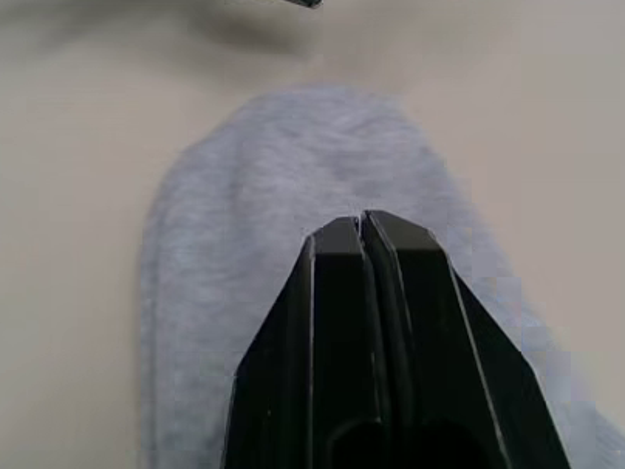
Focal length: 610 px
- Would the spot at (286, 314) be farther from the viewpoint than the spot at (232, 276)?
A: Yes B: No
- B
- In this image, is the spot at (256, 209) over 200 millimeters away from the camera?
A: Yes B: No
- B
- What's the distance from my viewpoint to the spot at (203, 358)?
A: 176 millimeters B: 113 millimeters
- B
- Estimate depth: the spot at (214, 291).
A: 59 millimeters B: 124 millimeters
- B
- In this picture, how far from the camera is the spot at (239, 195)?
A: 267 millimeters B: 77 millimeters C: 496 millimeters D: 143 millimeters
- D
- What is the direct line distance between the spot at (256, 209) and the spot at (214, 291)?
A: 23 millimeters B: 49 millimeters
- A
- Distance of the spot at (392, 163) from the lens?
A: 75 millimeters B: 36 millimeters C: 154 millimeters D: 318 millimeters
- C
